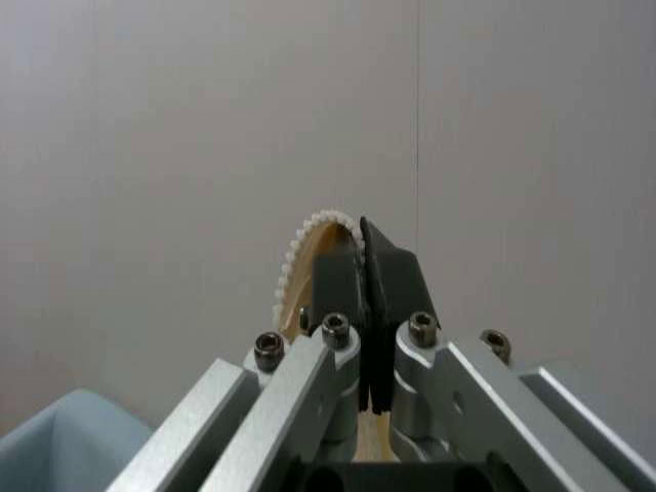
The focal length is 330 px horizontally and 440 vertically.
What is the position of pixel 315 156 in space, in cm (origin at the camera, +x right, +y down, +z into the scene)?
(-1.9, -13.5, 65.3)

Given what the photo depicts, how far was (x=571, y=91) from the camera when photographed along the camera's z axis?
0.445m

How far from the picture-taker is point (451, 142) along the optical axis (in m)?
0.528

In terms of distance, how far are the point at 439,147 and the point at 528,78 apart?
13.8 cm

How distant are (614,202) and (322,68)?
1.593 ft

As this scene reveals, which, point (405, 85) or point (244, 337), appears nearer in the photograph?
point (405, 85)

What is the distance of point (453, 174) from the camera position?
0.526 m

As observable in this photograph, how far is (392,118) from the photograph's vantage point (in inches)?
22.55

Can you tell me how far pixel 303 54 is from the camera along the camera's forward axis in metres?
0.660

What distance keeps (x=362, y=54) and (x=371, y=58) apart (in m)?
0.020

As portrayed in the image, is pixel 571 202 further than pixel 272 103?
No

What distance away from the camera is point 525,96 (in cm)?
47.4

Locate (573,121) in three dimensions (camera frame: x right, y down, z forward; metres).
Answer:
(0.335, -0.128, 0.444)

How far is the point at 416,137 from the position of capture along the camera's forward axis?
1.819 feet

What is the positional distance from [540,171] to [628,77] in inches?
4.85

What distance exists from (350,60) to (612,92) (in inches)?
15.30

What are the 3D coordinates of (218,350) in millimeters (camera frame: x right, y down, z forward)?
(-264, 190, 828)

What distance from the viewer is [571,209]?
443 mm

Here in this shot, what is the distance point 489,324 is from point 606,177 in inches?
8.08

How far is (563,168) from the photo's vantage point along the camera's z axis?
1.471 ft
